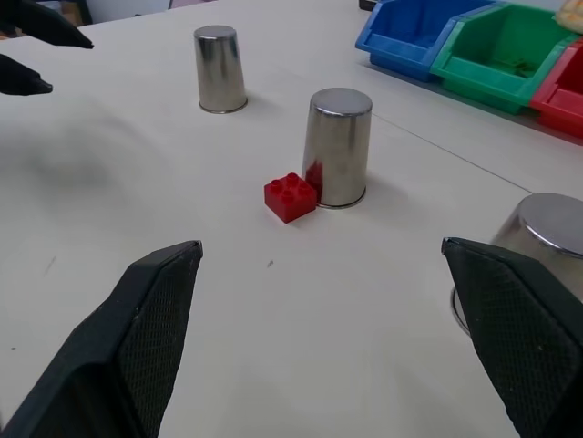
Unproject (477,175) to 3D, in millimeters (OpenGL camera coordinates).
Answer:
(174, 39, -323)

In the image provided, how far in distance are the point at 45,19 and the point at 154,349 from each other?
342 millimetres

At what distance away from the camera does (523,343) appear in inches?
2.71

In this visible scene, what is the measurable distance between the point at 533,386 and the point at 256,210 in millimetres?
234

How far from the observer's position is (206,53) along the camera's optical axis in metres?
0.369

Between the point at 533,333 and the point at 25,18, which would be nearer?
the point at 533,333

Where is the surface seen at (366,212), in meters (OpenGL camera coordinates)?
(0.064, 0.005, -0.286)

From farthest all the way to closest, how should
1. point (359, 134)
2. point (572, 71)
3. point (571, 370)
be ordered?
point (572, 71), point (359, 134), point (571, 370)

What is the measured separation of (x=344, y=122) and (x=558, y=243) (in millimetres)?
146

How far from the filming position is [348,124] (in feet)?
0.832

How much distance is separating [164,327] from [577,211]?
0.646 ft

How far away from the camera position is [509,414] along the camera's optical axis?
0.237ft

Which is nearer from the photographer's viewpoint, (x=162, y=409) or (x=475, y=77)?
(x=162, y=409)

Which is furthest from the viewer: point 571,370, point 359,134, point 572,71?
point 572,71

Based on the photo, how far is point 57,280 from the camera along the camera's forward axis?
0.235 m

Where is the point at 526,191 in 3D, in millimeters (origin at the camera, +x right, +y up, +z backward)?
(208, 24, -307)

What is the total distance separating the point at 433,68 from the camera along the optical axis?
430mm

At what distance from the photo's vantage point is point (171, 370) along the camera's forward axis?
0.077 m

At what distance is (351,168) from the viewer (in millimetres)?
275

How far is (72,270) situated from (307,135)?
191mm

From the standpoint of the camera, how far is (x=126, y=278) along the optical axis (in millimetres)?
74

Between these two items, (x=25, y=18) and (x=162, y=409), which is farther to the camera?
(x=25, y=18)

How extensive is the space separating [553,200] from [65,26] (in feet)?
1.232
